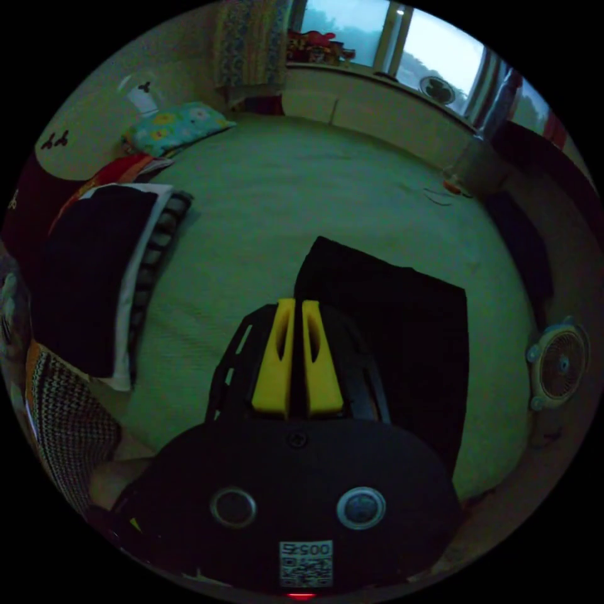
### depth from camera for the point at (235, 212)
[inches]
around 15.9 inches

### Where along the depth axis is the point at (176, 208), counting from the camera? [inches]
around 11.7 inches

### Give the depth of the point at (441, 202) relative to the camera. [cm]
around 61.7 centimetres

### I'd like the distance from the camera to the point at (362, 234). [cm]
around 41.8 centimetres

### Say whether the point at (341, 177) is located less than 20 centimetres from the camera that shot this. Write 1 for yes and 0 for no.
0

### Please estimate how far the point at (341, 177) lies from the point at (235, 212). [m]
around 0.412 metres

